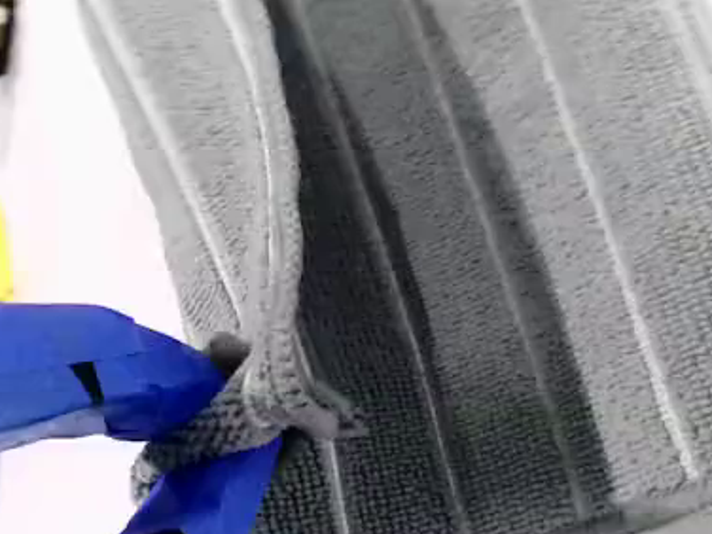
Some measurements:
**Question:** How far from the camera would you say pixel (451, 360) is?
A. 4.0 cm
B. 8.1 cm
C. 16.5 cm
D. 33.6 cm
**Answer:** C

**Question:** How far does pixel (659, 2) sit from pixel (542, 114)?
A. 4.9 cm
B. 2.8 cm
**Answer:** B

**Question:** How far into the scene is pixel (553, 93), counting from the camera?
A. 16.9 cm
B. 37.2 cm
C. 81.9 cm
D. 7.7 cm
**Answer:** A

**Question:** What distance is pixel (659, 2) from the camera at?
A. 16.1 cm
B. 10.3 cm
**Answer:** A

**Question:** Where along the depth axis is pixel (542, 114), counting from the camera?
A. 17.0 cm
B. 9.0 cm
C. 4.7 cm
**Answer:** A

**Question:** How far away from the viewer does pixel (597, 17) sit?
A. 4.4 cm
B. 6.8 cm
C. 10.6 cm
D. 16.5 cm
**Answer:** D

